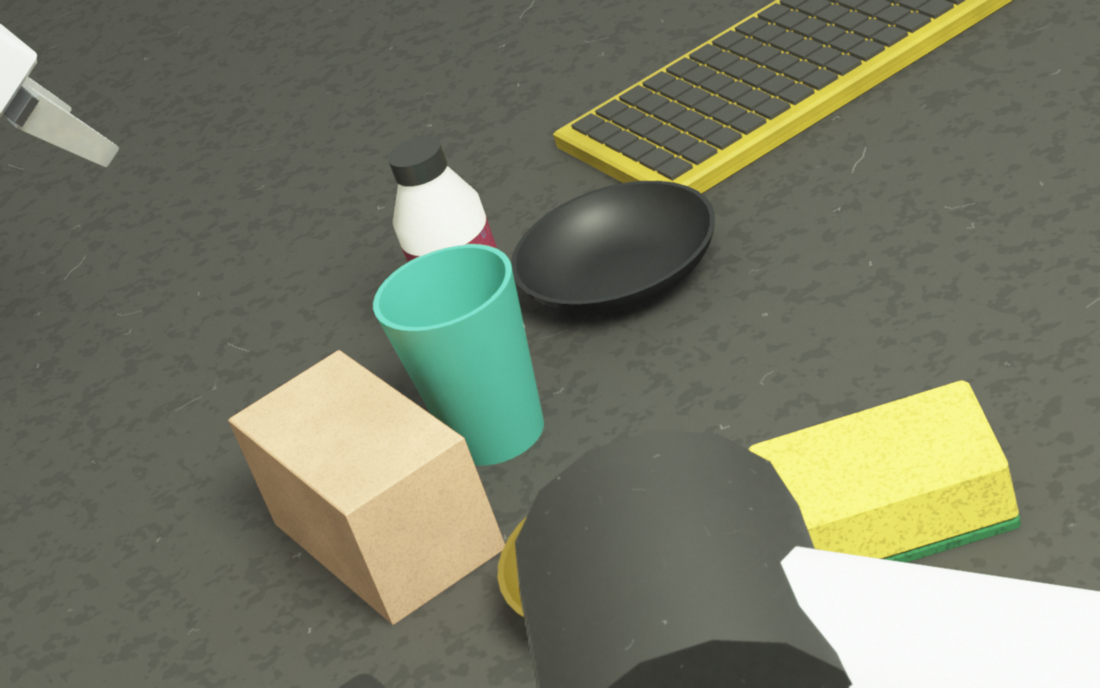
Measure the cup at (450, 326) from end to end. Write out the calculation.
True size ≈ 11.6 cm
Endpoints: (434, 250), (479, 464)
Apparent size = sqrt((479 - 434)^2 + (464 - 250)^2) = 219 px
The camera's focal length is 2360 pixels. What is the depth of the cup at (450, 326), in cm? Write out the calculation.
Distance = focal length * true size / apparent size = 2360 * 11.6 / 219 = 125.0 cm
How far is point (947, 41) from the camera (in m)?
1.477
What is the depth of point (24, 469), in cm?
137.9
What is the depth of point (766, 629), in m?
0.681
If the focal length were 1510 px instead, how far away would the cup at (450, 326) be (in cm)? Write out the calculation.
Distance = focal length * true size / apparent size = 1510 * 11.6 / 219 = 80.0 cm
